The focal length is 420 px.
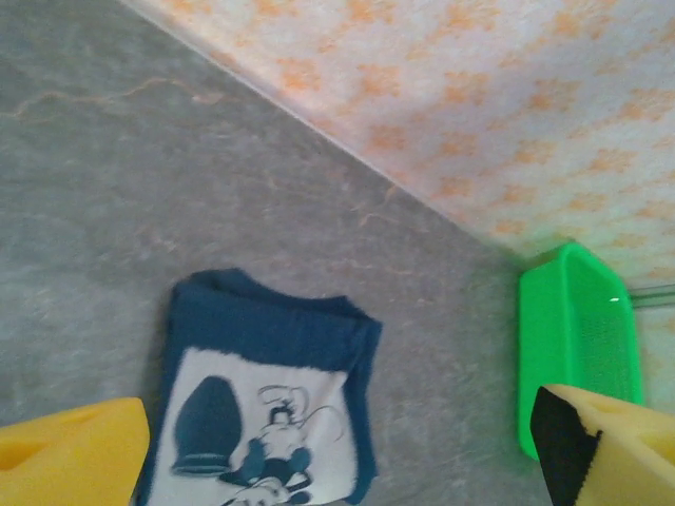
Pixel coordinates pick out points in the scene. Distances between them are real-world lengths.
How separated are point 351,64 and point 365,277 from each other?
0.817ft

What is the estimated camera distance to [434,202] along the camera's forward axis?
640 mm

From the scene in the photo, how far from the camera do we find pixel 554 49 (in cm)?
39.5

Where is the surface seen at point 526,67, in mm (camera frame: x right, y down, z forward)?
(198, -189, 418)

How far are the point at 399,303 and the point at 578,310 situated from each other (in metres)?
0.459

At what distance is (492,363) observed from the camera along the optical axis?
64.3cm

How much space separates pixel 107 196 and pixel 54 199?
4.0cm

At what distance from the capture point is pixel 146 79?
408 millimetres

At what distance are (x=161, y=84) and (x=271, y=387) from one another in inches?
12.50

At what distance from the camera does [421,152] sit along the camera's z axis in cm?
56.4

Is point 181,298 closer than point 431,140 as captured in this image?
Yes

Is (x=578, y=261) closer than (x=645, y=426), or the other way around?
(x=645, y=426)

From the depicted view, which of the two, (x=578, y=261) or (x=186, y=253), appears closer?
(x=186, y=253)

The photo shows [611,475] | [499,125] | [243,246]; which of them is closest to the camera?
[611,475]

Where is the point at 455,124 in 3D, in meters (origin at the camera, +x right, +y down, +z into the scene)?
(0.150, -0.158, 0.507)

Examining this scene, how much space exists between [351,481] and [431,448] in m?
0.194

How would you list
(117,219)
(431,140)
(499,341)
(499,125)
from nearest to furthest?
1. (117,219)
2. (499,125)
3. (431,140)
4. (499,341)

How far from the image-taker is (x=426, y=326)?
573mm

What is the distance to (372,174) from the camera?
574mm

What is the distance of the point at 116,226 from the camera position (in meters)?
0.364

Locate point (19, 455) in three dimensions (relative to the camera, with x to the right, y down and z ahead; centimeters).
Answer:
(-5.2, 3.4, 6.8)

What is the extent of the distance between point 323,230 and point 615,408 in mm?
430

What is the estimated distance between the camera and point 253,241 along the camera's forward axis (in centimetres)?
44.1
